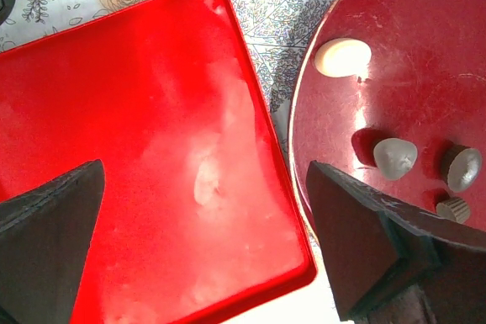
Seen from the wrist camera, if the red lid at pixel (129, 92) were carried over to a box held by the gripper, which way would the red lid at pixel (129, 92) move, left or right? right
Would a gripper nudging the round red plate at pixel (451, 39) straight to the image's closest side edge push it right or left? right
